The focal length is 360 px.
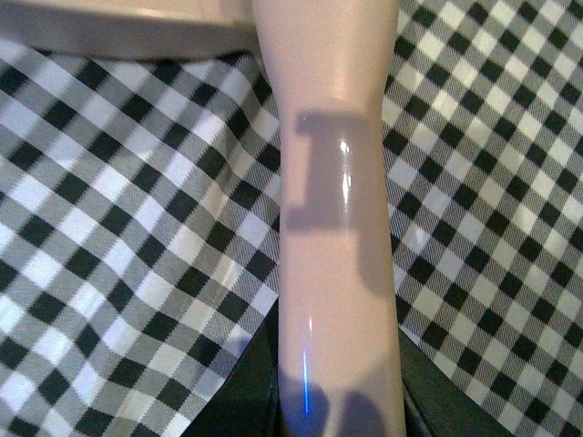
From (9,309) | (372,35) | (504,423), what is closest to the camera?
(372,35)

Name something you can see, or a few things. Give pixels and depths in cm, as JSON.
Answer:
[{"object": "pink brush handle", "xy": [332, 228], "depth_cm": 7.4}]

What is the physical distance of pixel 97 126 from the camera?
0.143 metres

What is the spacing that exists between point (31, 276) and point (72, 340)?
29mm

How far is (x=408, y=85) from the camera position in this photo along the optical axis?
17.0cm

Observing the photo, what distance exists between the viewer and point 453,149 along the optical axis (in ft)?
0.568

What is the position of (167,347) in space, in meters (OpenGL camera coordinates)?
(-0.049, -0.049, -0.142)

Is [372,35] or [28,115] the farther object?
[28,115]

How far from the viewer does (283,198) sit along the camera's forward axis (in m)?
0.082

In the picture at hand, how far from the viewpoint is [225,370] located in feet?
0.485

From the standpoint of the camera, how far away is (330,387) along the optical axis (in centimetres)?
6.6

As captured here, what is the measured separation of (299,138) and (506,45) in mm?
163

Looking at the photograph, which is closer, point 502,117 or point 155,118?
point 155,118

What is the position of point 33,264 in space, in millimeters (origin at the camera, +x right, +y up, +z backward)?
(-98, -16, -136)

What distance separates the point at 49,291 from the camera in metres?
0.137

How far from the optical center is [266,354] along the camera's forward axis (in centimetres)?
8.0

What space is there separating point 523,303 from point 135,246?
182mm

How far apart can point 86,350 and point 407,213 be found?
145mm
